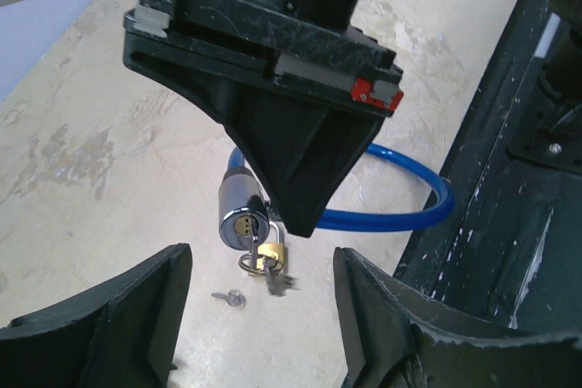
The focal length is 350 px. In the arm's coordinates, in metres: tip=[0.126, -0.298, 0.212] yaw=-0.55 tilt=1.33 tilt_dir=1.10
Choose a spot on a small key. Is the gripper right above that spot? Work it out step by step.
Small key: pixel (234, 298)
Spot straight below the gripper: (330, 319)
Offset right in the image ≈ -0.094 m
Offset up in the image ≈ 0.022 m
Image right, in the arm's axes = (cos(yaw), sin(yaw)) = (cos(-0.55), sin(-0.55)) = (0.853, -0.523)
Image up, in the arm's axes = (-sin(yaw), cos(yaw)) = (0.523, 0.853)
Move = offset right * image right + offset up * image up = -0.094 * (0.853, -0.523) + 0.022 * (0.523, 0.853) = (-0.069, 0.068) m
New position = tip + move = (0.126, -0.298) + (-0.069, 0.068) = (0.057, -0.230) m
Length of the move = sqrt((-0.069)^2 + 0.068^2) = 0.097 m
Lined up (within 0.02 m)? 0.097 >= 0.02, so no
